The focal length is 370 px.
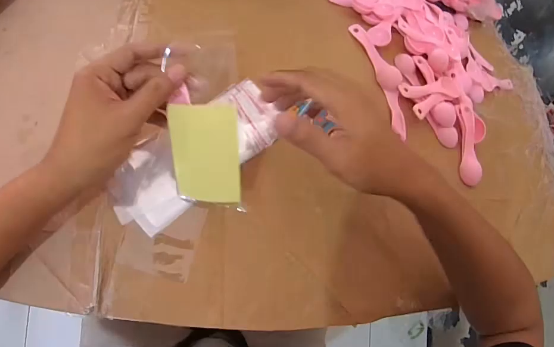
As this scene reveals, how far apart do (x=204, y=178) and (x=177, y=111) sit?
0.06 meters

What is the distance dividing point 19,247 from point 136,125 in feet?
0.51

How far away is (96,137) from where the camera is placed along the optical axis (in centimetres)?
24.9

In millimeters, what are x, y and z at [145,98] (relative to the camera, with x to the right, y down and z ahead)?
(-98, -57, 260)

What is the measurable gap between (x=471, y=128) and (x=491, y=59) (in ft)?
0.78

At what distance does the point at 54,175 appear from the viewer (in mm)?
246

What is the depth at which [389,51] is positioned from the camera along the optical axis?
49.9cm

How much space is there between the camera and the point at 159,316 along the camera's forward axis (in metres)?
0.31

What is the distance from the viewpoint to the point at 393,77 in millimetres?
464

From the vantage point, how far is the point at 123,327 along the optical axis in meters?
0.47

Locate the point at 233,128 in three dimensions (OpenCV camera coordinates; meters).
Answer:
(-0.035, -0.036, 0.293)

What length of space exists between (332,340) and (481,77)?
1.01 meters

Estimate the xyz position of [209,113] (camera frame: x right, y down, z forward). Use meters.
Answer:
(-0.054, -0.048, 0.287)

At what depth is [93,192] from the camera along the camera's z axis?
1.037 ft

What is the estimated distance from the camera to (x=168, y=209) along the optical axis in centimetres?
34.0

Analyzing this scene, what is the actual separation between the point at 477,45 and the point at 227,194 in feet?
1.90

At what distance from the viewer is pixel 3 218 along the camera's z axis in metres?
0.23
